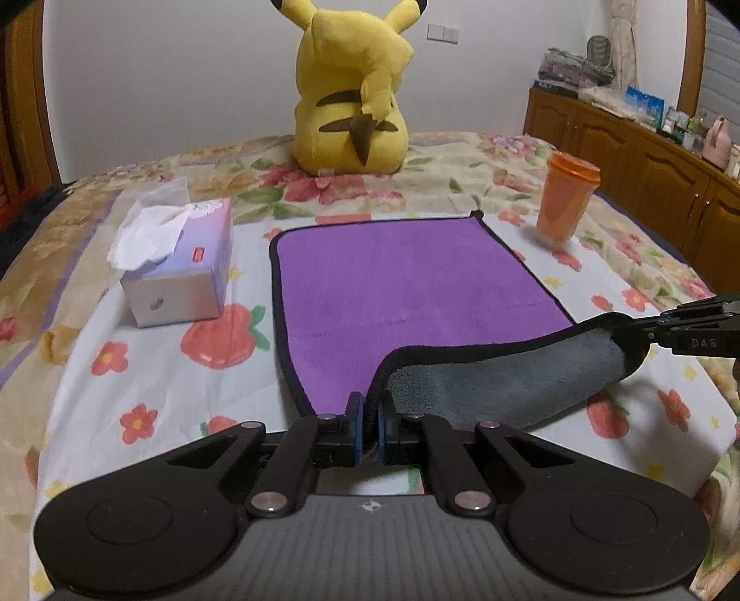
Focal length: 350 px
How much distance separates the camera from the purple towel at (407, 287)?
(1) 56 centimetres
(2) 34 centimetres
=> 2
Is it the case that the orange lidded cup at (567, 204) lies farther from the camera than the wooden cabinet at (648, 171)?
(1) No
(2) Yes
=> 1
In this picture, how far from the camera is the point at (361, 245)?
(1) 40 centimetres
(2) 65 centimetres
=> 1
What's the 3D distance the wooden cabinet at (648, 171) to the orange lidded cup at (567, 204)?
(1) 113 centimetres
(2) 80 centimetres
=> 1
